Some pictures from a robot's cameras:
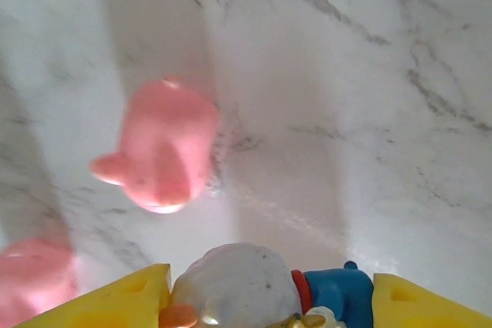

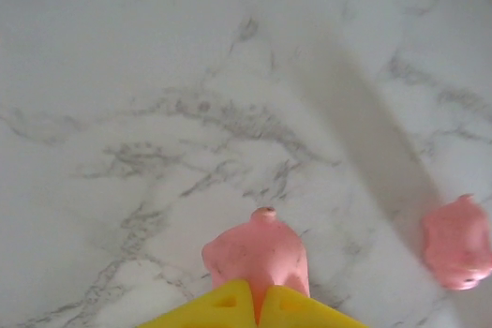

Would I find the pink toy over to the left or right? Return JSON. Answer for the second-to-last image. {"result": "left"}
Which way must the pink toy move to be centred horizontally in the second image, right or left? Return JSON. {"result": "left"}
